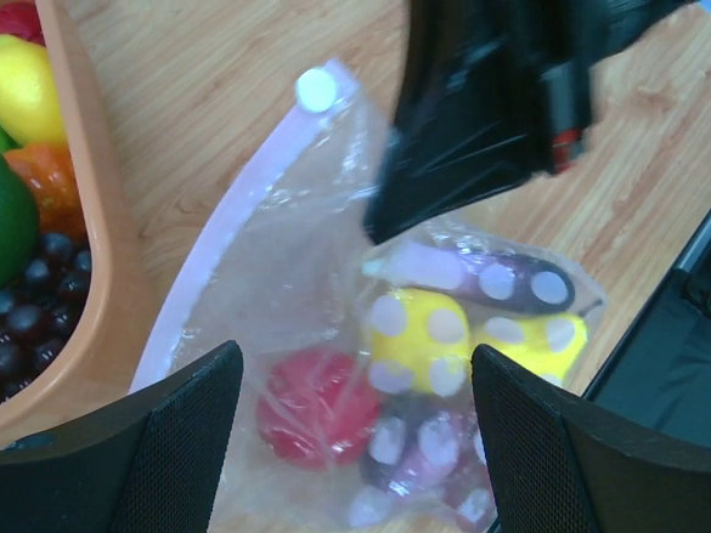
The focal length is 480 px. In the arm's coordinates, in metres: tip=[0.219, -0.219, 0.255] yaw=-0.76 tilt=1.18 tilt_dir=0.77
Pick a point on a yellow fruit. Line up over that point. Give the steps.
Yellow fruit: pixel (17, 85)
Going straight down, the gripper lands at: (332, 413)
Error right in the image ≈ -0.219 m
Error up in the image ≈ 0.203 m
Image right, in the arm's axes = (cos(yaw), sin(yaw)) = (cos(-0.76), sin(-0.76)) = (0.725, -0.689)
Image up, in the arm's axes = (-sin(yaw), cos(yaw)) = (0.689, 0.725)
Move = error right × image right + error up × image up = -0.219 × (0.725, -0.689) + 0.203 × (0.689, 0.725) = (-0.019, 0.298) m
New position = tip + move = (0.219, -0.219) + (-0.019, 0.298) = (0.200, 0.079) m
Length of the move = √((-0.019)² + 0.298²) = 0.299 m
Already lined up (within 0.02 m)? 0.299 ≥ 0.02, so no
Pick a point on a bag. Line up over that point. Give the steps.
Bag: pixel (444, 284)
Going straight down, the gripper lands at: (332, 413)
Error right in the image ≈ 0.067 m
Error up in the image ≈ 0.073 m
Image right, in the arm's axes = (cos(yaw), sin(yaw)) = (cos(-0.76), sin(-0.76)) = (0.725, -0.689)
Image up, in the arm's axes = (-sin(yaw), cos(yaw)) = (0.689, 0.725)
Move = error right × image right + error up × image up = 0.067 × (0.725, -0.689) + 0.073 × (0.689, 0.725) = (0.099, 0.007) m
New position = tip + move = (0.219, -0.219) + (0.099, 0.007) = (0.318, -0.212) m
Length of the move = √(0.099² + 0.007²) = 0.099 m
Already lined up (within 0.02 m)? 0.099 ≥ 0.02, so no
